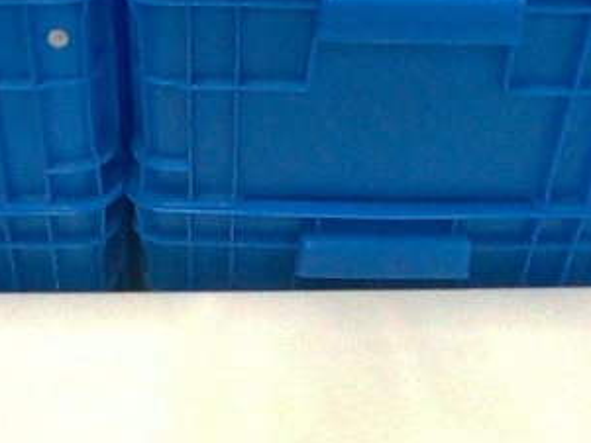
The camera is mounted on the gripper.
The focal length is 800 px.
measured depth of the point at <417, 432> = 41 centimeters
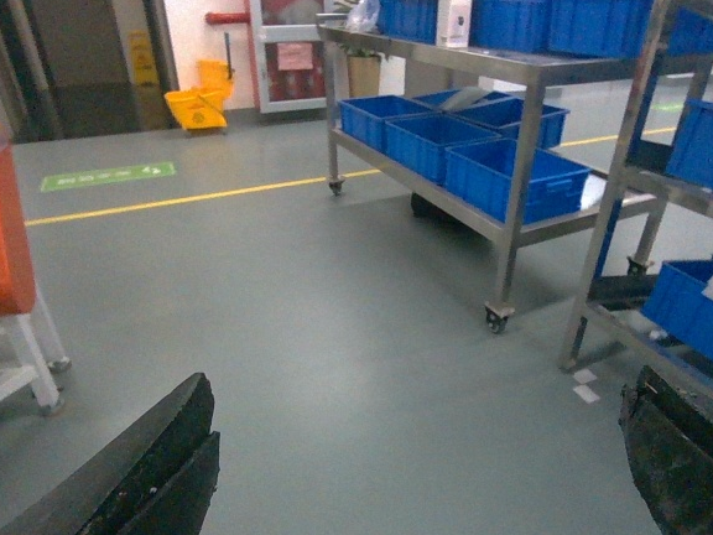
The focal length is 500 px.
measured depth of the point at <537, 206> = 159 centimeters
